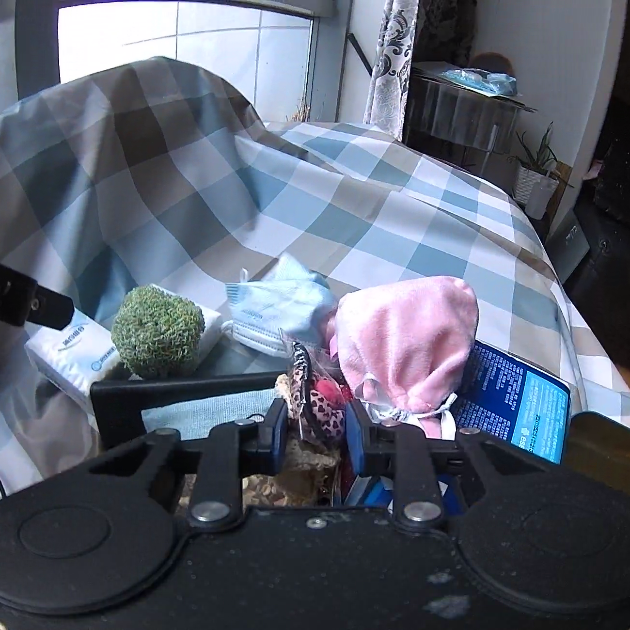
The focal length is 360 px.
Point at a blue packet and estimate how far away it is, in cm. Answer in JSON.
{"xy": [517, 402], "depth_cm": 18.7}
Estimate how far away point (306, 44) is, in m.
1.07
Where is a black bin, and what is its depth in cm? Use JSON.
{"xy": [173, 387], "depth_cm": 18.3}
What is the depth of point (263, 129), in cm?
48.8
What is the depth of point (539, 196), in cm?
86.7
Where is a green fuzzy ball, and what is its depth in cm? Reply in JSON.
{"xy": [157, 331], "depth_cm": 19.1}
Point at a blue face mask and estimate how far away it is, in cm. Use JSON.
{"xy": [277, 305], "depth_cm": 24.6}
